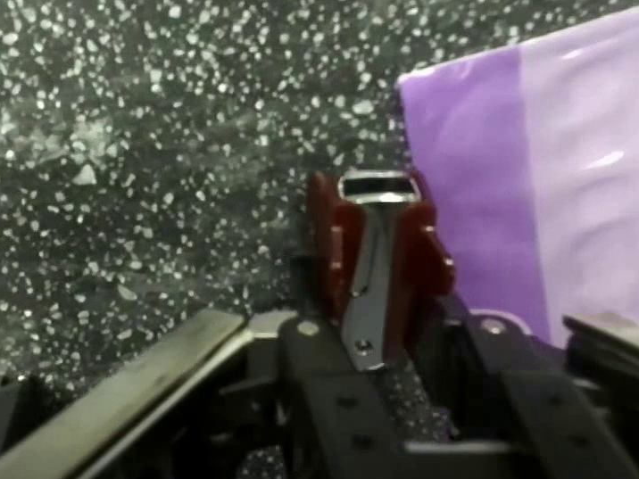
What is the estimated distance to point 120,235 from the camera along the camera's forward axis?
17.0cm

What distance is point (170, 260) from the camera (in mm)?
176

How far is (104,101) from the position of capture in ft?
0.52

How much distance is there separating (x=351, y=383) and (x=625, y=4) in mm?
132

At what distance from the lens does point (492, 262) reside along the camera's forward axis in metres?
0.19

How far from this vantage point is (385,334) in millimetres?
127

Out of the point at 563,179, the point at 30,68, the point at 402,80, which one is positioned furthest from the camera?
the point at 563,179

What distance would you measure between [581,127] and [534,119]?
1.5cm

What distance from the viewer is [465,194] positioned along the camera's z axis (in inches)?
7.29

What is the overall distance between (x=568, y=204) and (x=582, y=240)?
11 mm

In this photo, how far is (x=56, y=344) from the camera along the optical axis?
0.18 m

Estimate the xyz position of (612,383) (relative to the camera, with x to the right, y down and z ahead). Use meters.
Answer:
(0.052, 0.026, 0.124)

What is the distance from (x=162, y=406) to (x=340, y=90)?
10.0 centimetres

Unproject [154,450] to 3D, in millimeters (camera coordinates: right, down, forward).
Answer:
(-24, 31, 94)

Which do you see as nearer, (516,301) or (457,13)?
(457,13)

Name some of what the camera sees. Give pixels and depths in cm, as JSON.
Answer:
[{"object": "staple remover", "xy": [374, 265], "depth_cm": 15.3}]

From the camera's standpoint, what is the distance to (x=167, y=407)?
0.330 ft

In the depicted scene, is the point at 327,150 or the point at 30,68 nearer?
the point at 30,68
